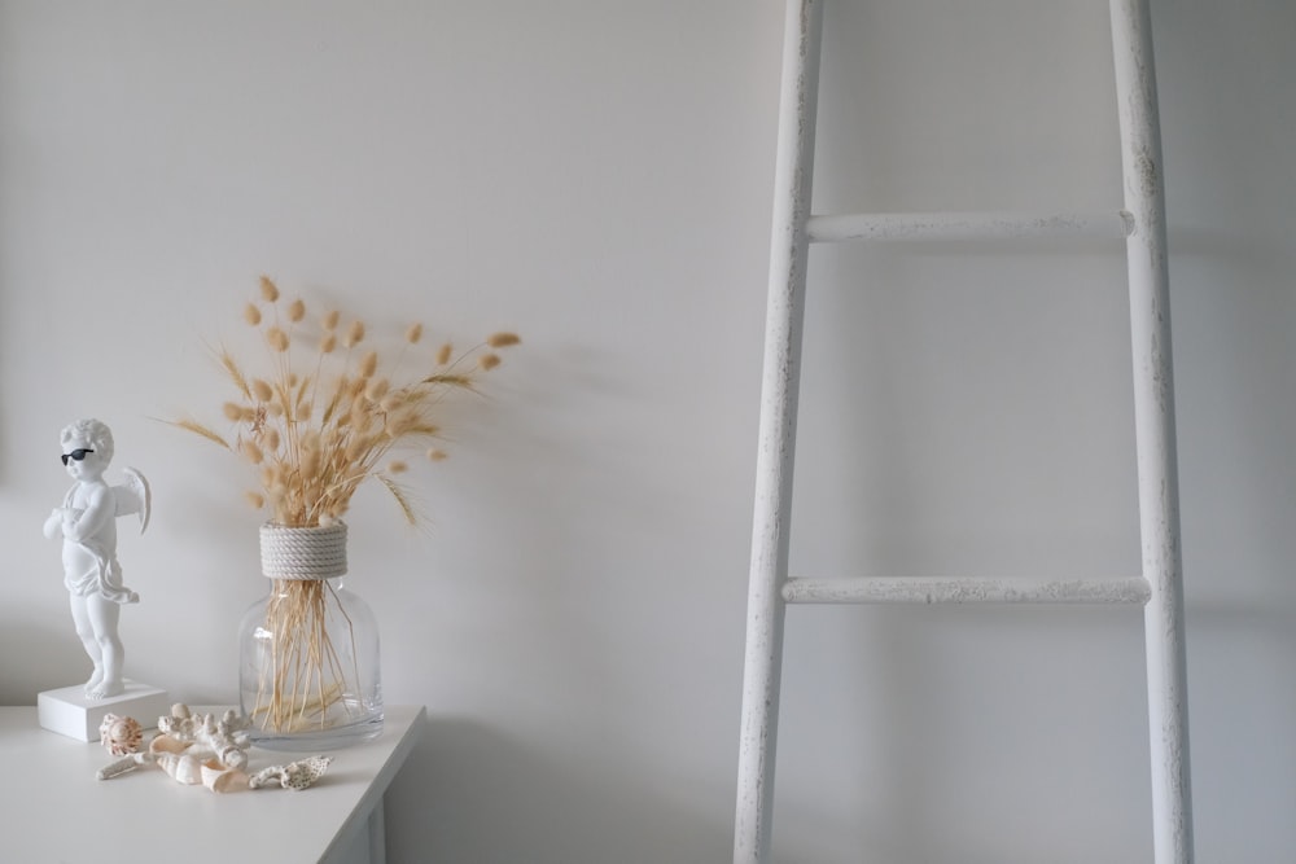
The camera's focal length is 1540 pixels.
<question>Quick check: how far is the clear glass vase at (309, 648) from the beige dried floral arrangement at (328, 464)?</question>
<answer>roughly 0.19 metres</answer>
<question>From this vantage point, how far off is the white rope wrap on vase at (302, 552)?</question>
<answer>roughly 1.54 metres</answer>
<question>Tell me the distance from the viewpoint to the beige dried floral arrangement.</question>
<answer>roughly 1.59 metres</answer>
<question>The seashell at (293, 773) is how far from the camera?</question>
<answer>roughly 1.46 metres</answer>
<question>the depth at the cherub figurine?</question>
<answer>roughly 1.58 metres</answer>
